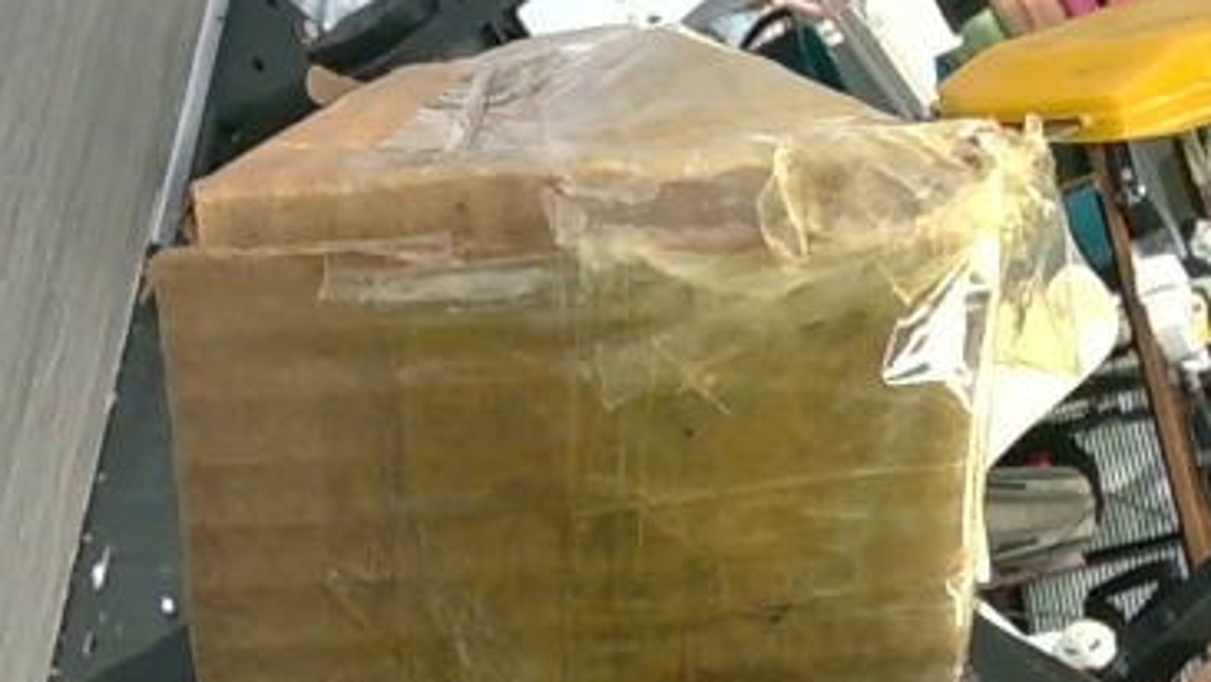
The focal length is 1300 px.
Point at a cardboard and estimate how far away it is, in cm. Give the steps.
Pixel: (567, 663)
Edge pixels: (190, 592), (974, 592)
Apparent size = 974 - 190 = 784 px
Real size: about 5.1 cm
Depth = focal length * real size / apparent size = 1300 * 5.1 / 784 = 8.5 cm
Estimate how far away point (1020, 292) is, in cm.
8.0
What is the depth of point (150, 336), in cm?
48.0
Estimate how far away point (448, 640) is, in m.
0.084
